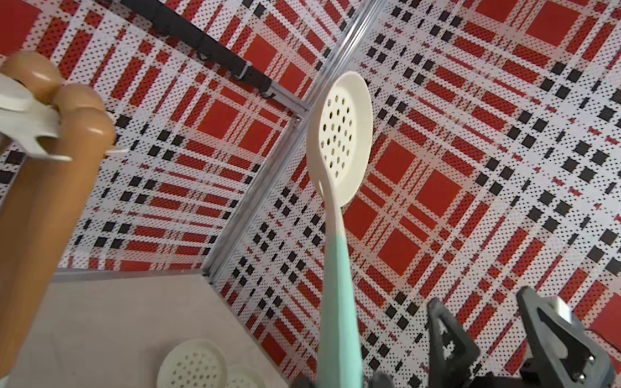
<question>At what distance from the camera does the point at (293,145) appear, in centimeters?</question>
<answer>92.4 centimeters.</answer>
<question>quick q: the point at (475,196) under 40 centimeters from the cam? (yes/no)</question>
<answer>No.</answer>
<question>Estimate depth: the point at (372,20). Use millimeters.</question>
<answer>860 millimeters.</answer>
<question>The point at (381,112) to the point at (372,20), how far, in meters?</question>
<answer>0.213 meters.</answer>
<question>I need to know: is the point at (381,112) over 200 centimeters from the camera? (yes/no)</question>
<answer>No.</answer>
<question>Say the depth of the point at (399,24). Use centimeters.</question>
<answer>83.3 centimeters.</answer>
